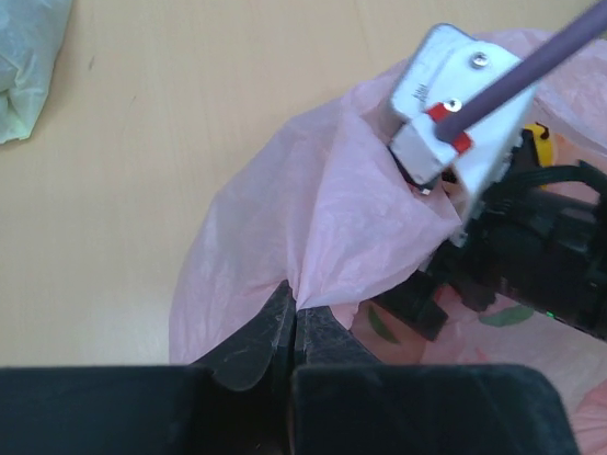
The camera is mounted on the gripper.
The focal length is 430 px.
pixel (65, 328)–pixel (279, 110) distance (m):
0.25
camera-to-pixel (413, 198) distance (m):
0.15
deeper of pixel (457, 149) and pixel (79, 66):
pixel (79, 66)
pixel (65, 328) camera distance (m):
0.33
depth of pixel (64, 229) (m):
0.35
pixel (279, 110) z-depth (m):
0.38
